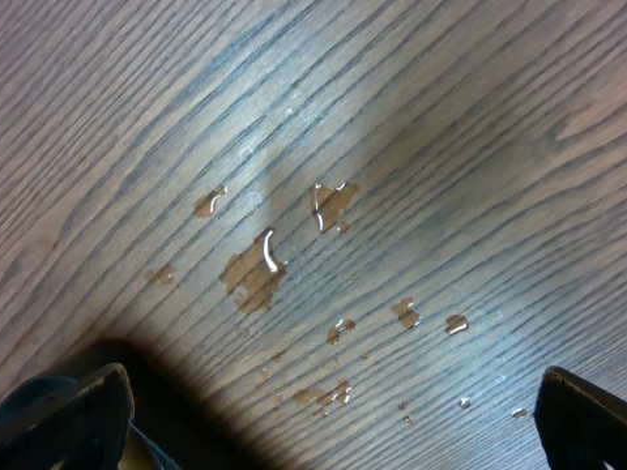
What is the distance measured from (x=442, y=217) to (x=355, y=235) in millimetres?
42

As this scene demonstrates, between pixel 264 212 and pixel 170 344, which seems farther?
pixel 170 344

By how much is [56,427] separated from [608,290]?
22.7 centimetres

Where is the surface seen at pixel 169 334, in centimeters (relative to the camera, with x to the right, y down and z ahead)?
(-7.7, 5.4, 23.1)

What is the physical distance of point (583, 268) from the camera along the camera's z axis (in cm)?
19.9

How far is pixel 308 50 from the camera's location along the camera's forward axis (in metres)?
0.184

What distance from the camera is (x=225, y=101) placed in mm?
194

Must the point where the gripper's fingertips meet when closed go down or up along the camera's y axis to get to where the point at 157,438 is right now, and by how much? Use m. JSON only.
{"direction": "down", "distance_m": 0.062}

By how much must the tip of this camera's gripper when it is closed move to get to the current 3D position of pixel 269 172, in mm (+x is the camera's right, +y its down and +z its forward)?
(-24, -64, 106)

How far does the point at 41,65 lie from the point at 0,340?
0.497ft

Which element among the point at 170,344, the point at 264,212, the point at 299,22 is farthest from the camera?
the point at 170,344

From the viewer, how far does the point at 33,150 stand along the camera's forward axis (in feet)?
0.687

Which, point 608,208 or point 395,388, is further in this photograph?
point 395,388

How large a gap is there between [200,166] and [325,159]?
2.35 inches

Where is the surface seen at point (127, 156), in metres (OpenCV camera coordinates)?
(-0.089, -0.038, 0.205)

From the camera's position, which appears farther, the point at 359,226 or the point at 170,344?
the point at 170,344

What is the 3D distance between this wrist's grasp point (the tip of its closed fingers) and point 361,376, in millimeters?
140

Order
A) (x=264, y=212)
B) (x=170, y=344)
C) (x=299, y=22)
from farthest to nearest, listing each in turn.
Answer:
(x=170, y=344) → (x=264, y=212) → (x=299, y=22)

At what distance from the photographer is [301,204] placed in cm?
20.4

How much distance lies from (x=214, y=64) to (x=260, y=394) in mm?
172

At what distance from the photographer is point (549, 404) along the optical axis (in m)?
0.089

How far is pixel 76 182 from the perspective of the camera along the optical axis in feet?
0.695

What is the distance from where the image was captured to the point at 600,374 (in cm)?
21.3

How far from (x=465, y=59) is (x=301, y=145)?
8.1cm

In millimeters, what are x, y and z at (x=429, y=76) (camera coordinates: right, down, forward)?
(51, -69, 182)

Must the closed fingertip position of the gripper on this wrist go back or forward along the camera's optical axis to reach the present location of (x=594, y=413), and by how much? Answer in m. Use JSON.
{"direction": "back", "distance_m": 0.022}

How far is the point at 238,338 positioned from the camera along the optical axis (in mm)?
227
